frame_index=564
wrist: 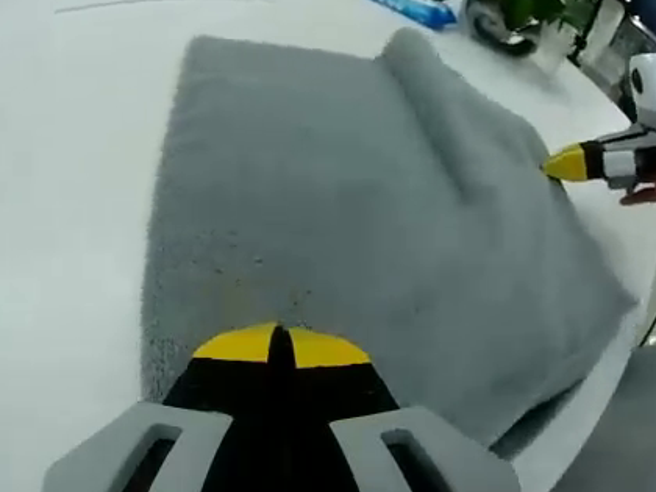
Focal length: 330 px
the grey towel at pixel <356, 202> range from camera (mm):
172
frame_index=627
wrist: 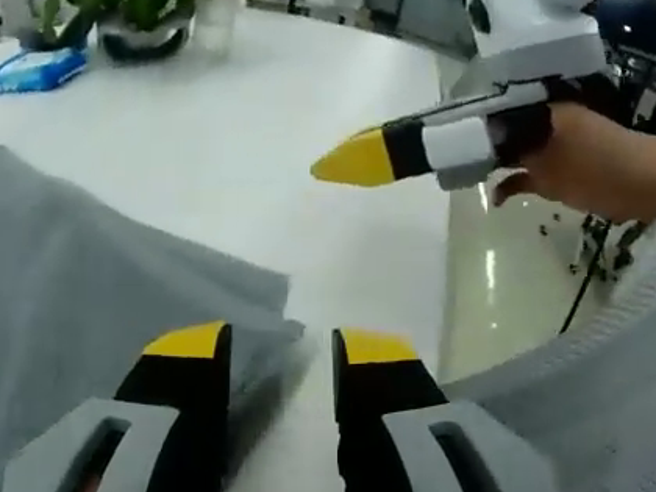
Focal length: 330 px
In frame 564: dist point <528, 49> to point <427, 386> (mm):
688
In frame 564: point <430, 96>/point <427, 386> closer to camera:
point <427, 386>
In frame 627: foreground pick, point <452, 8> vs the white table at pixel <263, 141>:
white table at pixel <263, 141>
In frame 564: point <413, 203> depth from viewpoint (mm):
183
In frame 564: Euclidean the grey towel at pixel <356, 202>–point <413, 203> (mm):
35
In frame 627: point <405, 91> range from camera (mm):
584
